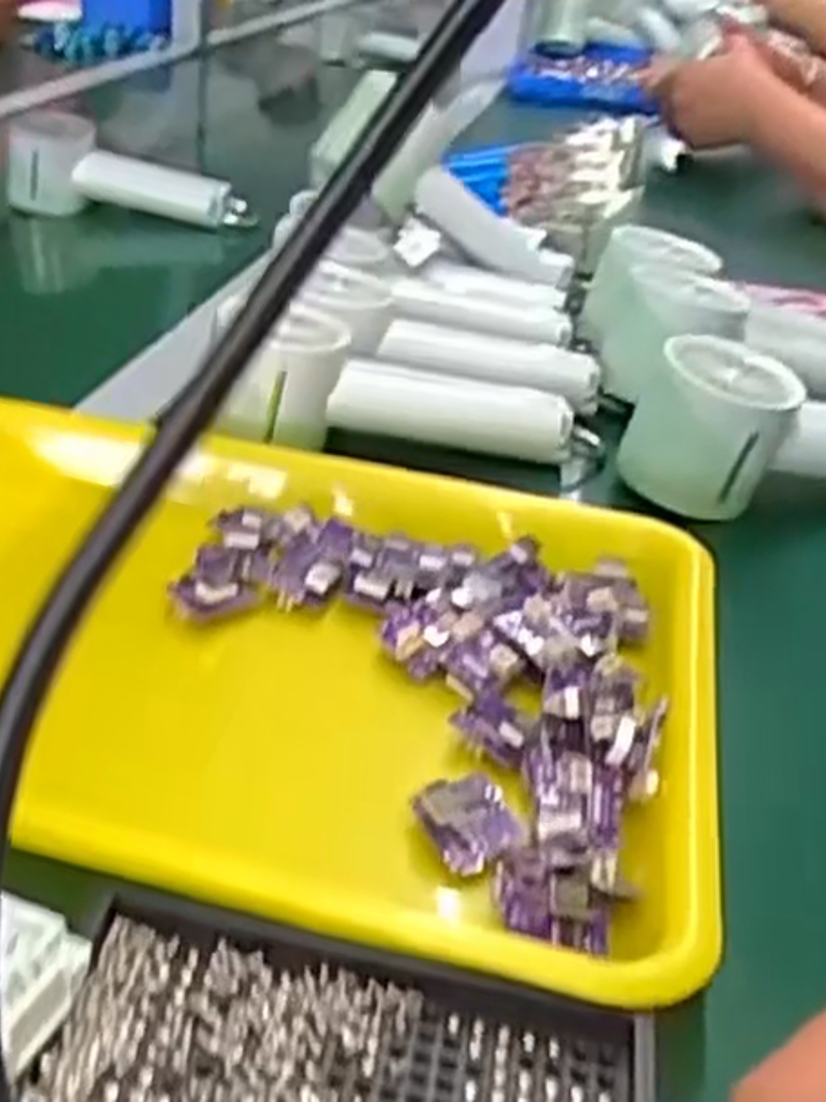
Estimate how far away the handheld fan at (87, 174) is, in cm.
96.2
